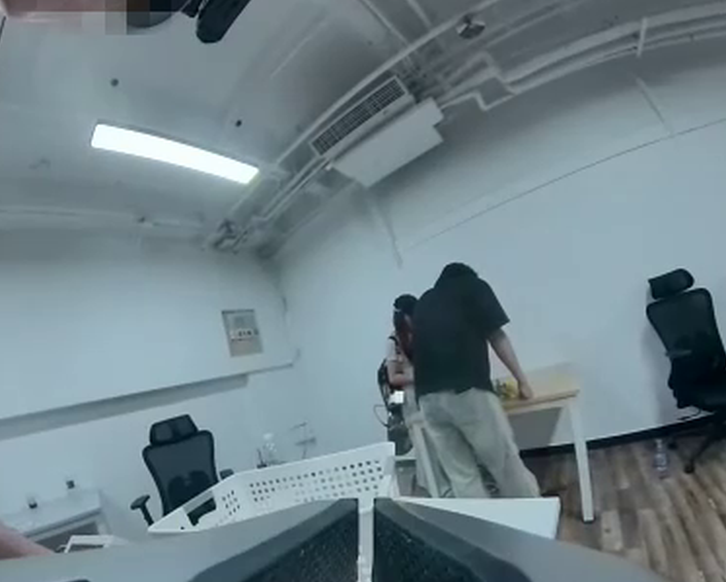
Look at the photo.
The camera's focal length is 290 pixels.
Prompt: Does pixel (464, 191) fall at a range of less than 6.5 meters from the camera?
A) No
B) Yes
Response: B)

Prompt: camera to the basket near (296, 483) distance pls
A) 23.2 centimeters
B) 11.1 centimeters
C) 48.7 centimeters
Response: C)

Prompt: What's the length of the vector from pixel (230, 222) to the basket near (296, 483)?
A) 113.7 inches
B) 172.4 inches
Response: A)

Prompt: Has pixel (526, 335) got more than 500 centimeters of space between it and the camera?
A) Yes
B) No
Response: B)

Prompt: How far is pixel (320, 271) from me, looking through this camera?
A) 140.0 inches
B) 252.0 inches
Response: A)

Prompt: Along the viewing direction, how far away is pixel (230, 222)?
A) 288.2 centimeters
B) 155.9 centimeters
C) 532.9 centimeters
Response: A)

